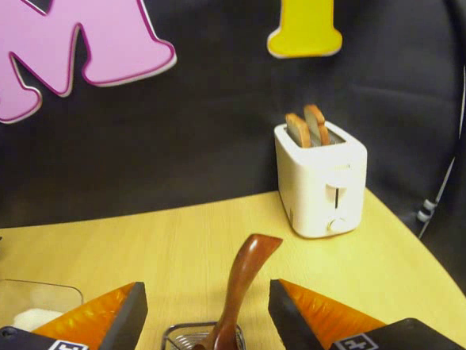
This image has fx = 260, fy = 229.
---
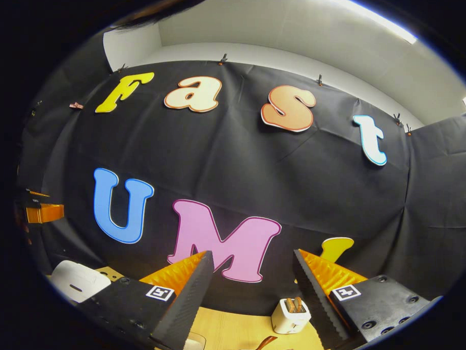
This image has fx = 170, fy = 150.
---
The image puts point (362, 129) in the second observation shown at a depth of 54.0 centimetres.
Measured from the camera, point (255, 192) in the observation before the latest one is 57.6 centimetres away.
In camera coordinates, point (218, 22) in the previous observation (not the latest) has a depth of 32.3 centimetres.
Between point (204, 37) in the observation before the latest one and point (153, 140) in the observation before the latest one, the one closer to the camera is point (204, 37) in the observation before the latest one.
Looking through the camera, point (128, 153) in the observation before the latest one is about 45.5 centimetres away.
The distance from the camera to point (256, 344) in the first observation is 24.2 centimetres.
